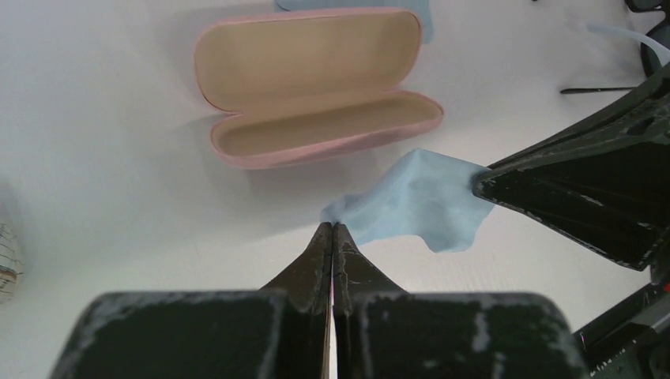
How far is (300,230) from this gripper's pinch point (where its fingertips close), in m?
0.099

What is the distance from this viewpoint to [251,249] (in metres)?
0.233

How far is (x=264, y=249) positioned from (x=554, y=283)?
271 mm

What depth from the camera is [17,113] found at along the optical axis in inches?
7.73

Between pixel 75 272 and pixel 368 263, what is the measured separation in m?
0.193

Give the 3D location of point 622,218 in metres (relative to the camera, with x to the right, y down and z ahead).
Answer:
(0.126, 0.011, 0.150)

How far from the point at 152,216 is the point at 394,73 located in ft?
0.663

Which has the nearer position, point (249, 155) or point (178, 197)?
point (249, 155)

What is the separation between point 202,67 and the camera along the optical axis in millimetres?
201

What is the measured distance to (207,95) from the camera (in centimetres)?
21.5

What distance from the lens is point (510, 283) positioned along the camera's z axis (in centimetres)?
30.1

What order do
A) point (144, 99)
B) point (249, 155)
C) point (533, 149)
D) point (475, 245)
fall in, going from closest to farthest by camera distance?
point (533, 149) < point (249, 155) < point (144, 99) < point (475, 245)

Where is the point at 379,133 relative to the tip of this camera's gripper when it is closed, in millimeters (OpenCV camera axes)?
(28, -54, 64)

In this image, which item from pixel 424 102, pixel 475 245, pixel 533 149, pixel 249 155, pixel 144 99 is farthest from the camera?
pixel 475 245

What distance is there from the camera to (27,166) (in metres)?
0.195

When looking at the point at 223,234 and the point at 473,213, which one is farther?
the point at 223,234

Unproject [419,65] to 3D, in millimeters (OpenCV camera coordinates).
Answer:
(70, -109, 291)

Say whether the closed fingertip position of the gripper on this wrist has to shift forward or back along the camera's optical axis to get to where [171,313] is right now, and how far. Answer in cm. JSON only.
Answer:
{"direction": "back", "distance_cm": 11.7}

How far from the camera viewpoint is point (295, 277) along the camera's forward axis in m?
0.088

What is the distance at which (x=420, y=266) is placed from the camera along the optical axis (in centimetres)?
27.3

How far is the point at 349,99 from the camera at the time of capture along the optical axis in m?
0.264

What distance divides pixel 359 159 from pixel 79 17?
0.204 m

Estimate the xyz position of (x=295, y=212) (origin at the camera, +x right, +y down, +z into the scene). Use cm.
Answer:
(-3.0, 1.4, 24.5)

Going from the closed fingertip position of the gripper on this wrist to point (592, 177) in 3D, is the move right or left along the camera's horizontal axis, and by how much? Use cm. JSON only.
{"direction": "right", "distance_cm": 11.6}

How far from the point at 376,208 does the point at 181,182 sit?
0.439 ft

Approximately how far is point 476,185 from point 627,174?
0.065m

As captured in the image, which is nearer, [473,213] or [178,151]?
[473,213]
